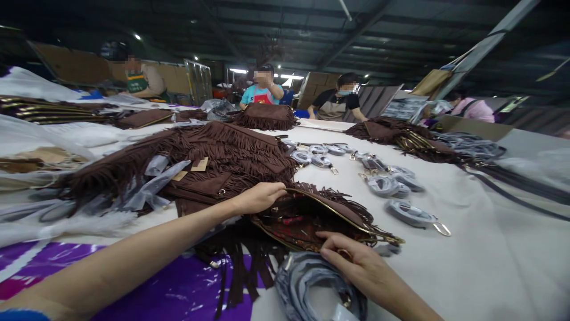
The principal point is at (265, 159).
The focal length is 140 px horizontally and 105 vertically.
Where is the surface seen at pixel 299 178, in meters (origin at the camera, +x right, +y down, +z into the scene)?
(0.125, 0.091, 0.510)

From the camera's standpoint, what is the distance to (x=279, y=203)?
1.027 feet

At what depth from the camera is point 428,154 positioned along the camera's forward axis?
2.760ft

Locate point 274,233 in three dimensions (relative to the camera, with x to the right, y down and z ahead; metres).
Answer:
(0.020, 0.198, 0.282)

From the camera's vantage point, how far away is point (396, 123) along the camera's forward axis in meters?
1.035

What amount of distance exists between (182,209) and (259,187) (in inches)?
8.43

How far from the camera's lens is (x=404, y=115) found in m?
2.240

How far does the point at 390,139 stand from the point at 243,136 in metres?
1.099

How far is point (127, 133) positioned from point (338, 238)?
933mm

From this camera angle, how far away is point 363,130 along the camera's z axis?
45.41 inches

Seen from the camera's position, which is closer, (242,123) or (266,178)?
(266,178)

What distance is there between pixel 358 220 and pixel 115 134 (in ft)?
3.171

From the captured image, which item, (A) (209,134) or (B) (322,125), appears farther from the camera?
(B) (322,125)

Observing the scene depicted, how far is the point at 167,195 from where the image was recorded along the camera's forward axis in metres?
0.361

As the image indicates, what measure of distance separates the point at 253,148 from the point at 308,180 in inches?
9.93

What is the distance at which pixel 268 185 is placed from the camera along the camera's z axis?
0.956ft

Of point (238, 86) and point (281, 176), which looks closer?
point (281, 176)

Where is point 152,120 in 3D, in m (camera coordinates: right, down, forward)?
(-0.656, -0.305, 0.821)

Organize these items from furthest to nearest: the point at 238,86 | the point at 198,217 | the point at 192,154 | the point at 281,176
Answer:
the point at 238,86
the point at 281,176
the point at 192,154
the point at 198,217

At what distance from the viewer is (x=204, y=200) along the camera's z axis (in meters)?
0.346

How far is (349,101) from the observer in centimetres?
163.2

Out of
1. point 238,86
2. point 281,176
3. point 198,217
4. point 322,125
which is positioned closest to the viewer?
point 198,217

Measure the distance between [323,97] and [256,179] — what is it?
5.919 ft
